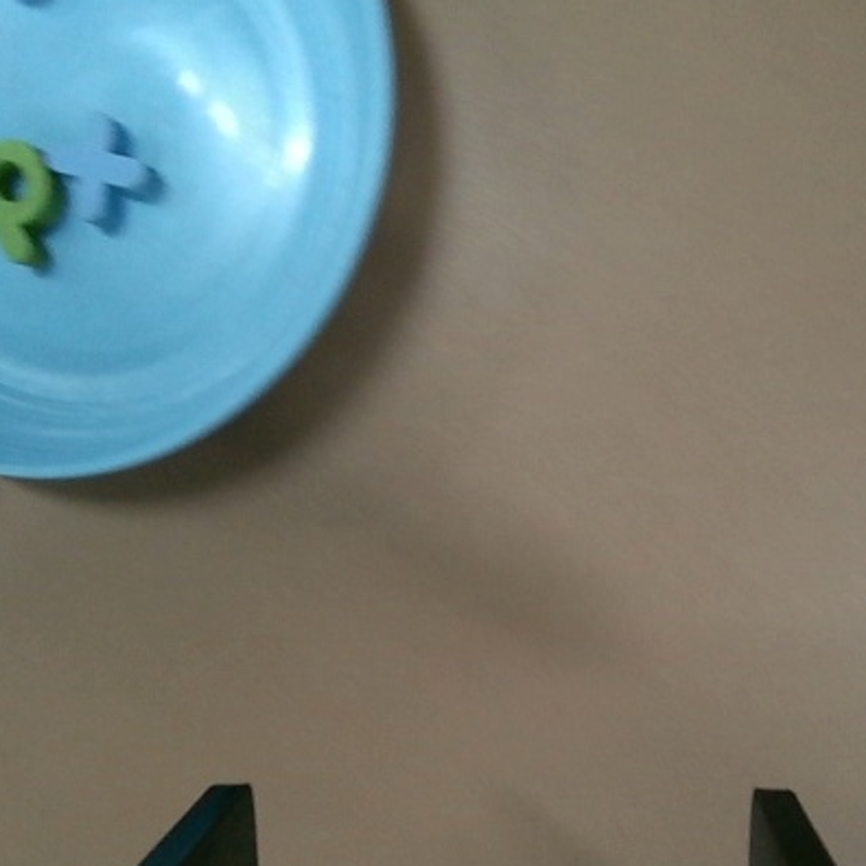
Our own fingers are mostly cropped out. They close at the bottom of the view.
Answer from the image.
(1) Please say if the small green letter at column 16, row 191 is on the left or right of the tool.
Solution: Left.
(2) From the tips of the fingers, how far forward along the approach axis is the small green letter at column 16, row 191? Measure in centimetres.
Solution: 9.6 cm.
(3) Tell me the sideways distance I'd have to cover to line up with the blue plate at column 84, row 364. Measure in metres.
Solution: Left: 0.128 m.
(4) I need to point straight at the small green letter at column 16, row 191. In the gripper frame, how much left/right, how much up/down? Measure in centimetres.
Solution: Left: 14.9 cm / up: 15.0 cm.
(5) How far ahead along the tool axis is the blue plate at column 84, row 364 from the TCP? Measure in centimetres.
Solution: 9.2 cm.
